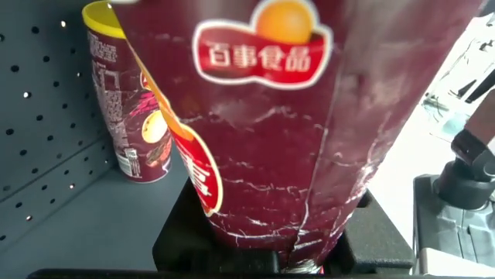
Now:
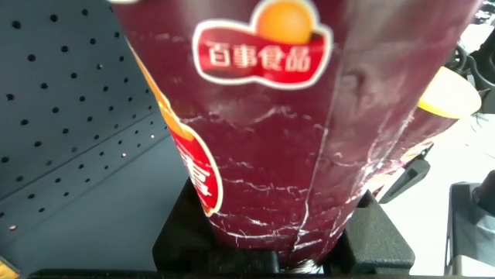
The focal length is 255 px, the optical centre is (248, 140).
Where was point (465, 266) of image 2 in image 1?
[430, 258]
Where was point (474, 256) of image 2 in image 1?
[438, 247]
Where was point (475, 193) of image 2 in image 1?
[435, 184]
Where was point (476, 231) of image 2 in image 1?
[438, 222]
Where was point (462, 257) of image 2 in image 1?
[427, 250]
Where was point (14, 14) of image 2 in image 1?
out of view
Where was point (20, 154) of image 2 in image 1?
out of view
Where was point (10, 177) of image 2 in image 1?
out of view
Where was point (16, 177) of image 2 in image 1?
out of view
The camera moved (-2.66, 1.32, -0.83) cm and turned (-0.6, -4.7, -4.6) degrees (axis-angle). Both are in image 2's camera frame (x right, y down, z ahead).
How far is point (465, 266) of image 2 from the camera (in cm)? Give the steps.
In image 1: (430, 258)
Lens distortion: small
With the camera's turn undone = (430, 258) rotated by (0.6, 4.7, 4.6) degrees = (452, 278)
Parallax in x = 452 − 465 = -13 px
Pixels from centre = 452 − 248 = 204 px
Depth = (focal length × move right − pixels from centre × move ahead) ÷ parallax = (255 × (-2.66) − 204 × (-0.83)) ÷ (-13) = (-678.3 − (-169.32)) ÷ (-13) = -508.98 ÷ (-13) = 39.2 cm
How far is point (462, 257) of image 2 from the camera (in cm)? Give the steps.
In image 1: (427, 250)
Lens distortion: small
With the camera's turn undone = (427, 250) rotated by (0.6, 4.7, 4.6) degrees = (449, 269)
Parallax in x = 449 − 462 = -13 px
Pixels from centre = 449 − 248 = 201 px
Depth = (focal length × move right − pixels from centre × move ahead) ÷ parallax = (255 × (-2.66) − 201 × (-0.83)) ÷ (-13) = (-678.3 − (-166.83)) ÷ (-13) = -511.47 ÷ (-13) = 39.3 cm
